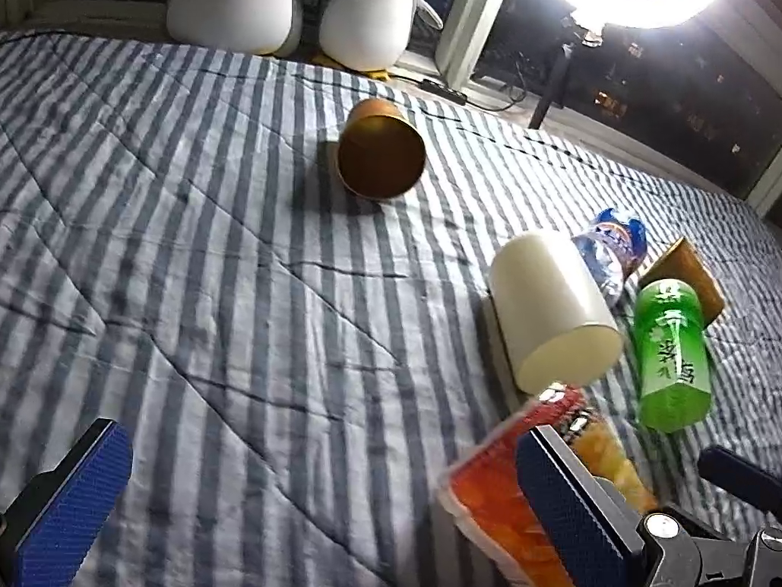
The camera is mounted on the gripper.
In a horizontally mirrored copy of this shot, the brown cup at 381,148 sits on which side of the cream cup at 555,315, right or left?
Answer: Right
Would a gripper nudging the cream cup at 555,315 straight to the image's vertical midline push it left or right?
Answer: Left
